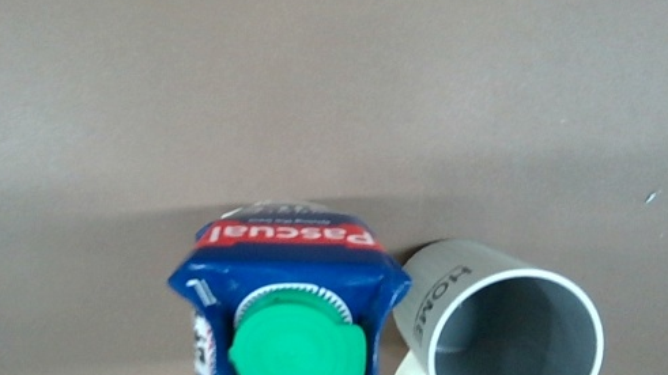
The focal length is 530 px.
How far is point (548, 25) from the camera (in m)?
0.306
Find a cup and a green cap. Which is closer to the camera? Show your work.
Cup: pixel (502, 334), depth: about 32.3 cm
Green cap: pixel (297, 352), depth: about 13.5 cm
Compare the depths: 13.5 < 32.3
Answer: green cap
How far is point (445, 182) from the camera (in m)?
0.321
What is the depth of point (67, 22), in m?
0.297
